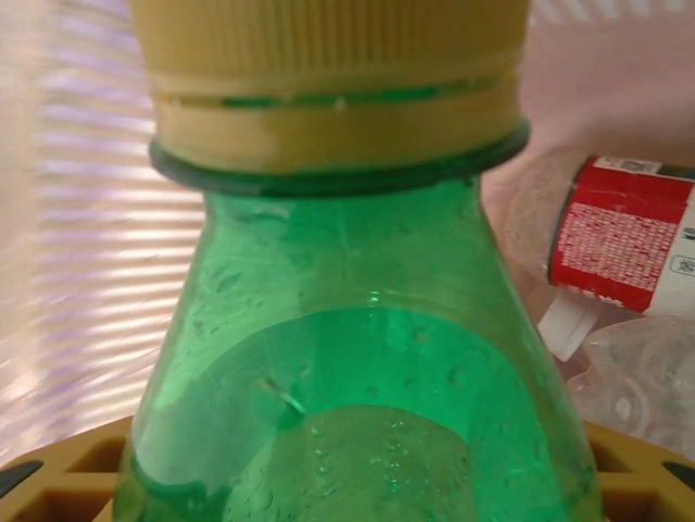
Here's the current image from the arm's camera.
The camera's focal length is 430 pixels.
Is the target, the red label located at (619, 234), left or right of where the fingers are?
right
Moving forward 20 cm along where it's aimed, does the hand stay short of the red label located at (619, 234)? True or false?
False.
